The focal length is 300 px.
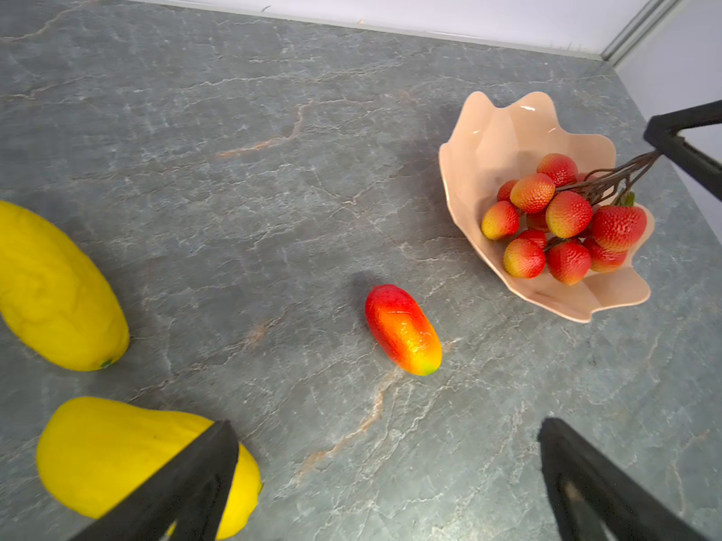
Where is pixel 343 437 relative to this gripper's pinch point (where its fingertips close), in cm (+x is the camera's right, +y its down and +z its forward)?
(-1.8, 7.4, 14.9)

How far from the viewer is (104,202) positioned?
266mm

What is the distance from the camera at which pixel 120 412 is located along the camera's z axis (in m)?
0.191

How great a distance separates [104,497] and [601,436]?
397mm

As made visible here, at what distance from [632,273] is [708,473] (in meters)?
0.218

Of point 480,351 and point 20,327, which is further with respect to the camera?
point 480,351

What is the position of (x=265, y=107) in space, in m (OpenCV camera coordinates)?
(-0.103, -0.166, 0.335)

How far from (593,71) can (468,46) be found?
0.270m

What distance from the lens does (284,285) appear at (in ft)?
0.899

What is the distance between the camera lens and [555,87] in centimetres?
48.0

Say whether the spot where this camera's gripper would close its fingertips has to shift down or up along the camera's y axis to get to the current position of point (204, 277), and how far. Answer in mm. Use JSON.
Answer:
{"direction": "up", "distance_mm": 44}

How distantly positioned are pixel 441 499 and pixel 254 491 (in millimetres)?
145

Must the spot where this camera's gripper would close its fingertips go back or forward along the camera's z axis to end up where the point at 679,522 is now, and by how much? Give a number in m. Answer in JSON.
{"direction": "back", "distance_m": 0.041}

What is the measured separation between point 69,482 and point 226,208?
19.8cm

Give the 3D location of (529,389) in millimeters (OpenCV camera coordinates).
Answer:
(167, 109, 291)

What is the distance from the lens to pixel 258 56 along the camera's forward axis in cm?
35.7

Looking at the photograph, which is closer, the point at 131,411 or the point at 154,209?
the point at 131,411

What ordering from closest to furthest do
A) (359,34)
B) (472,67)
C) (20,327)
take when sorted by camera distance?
(20,327)
(359,34)
(472,67)

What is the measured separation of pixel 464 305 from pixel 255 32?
1.262 ft

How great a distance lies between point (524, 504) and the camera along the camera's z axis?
0.835ft

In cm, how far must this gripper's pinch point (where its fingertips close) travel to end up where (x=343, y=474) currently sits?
17.1

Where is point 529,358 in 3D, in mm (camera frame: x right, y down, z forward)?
(173, 84, 302)

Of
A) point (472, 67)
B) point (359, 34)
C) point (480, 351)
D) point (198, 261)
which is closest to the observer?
point (198, 261)

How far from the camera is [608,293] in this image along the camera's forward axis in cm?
28.9

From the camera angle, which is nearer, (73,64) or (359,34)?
(73,64)

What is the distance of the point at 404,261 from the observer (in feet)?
1.011

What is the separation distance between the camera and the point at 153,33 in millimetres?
335
